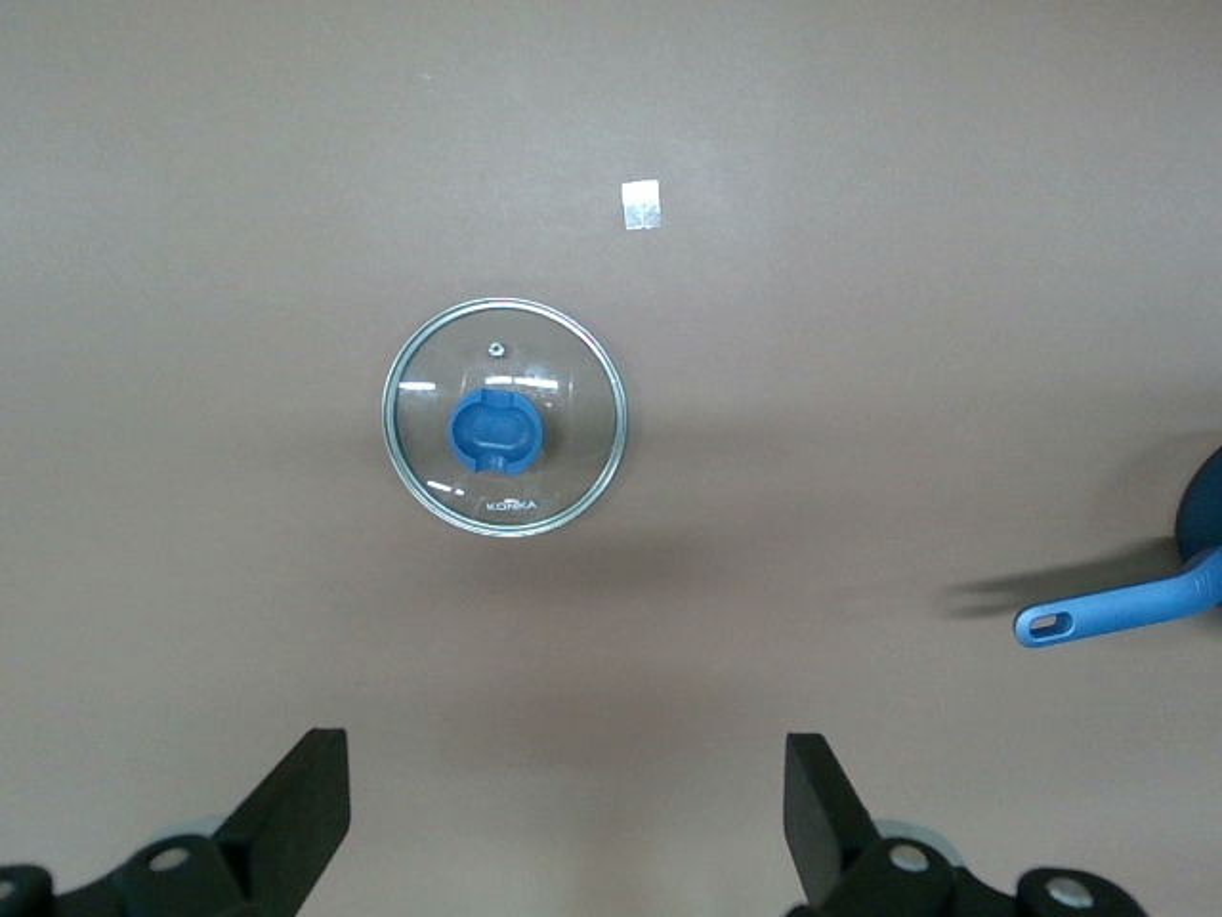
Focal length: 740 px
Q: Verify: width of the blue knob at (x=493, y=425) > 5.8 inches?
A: No
